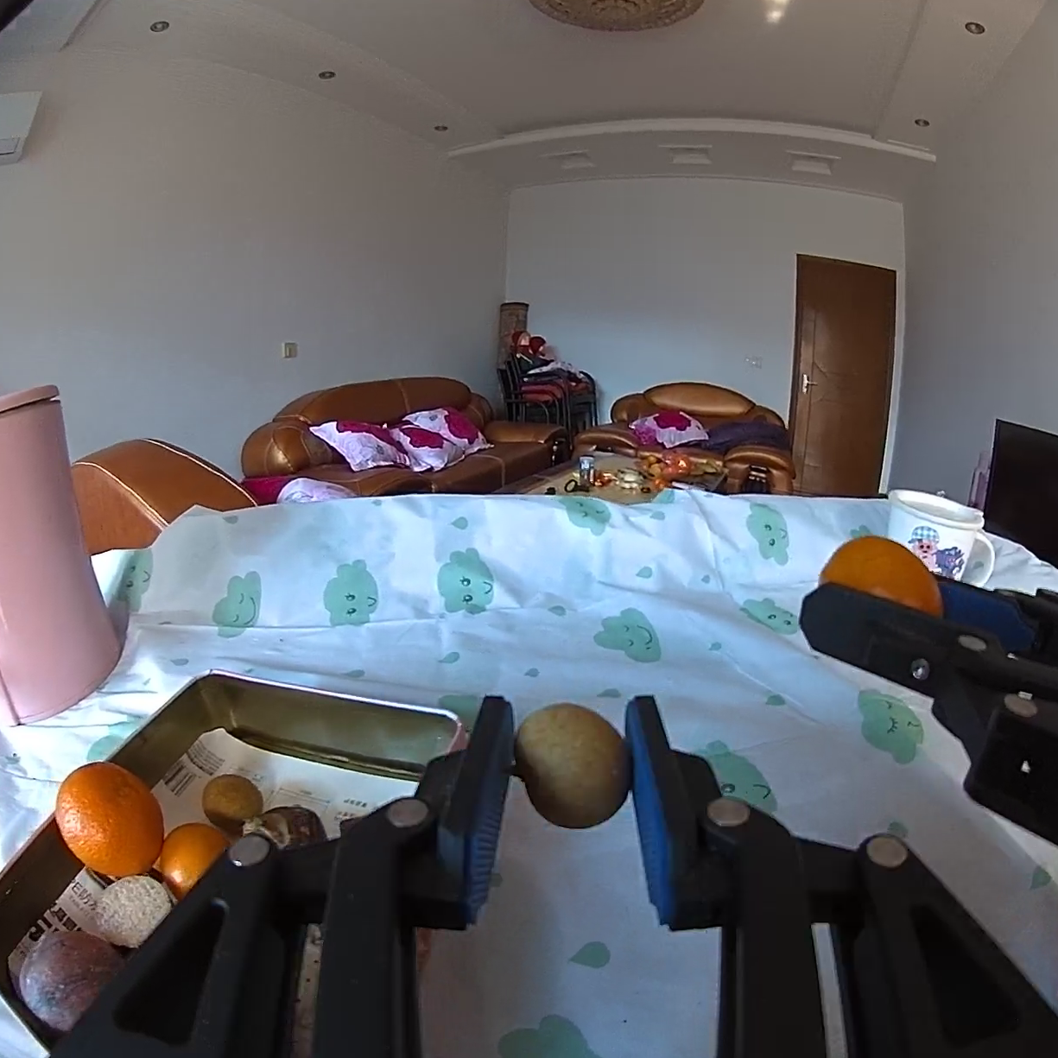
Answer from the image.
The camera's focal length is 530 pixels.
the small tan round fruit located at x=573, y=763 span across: 2.2 centimeters
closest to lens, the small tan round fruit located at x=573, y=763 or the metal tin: The small tan round fruit
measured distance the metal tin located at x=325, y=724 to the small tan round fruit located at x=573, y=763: 17.2 centimeters
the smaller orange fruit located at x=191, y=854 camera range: 13.5 centimeters
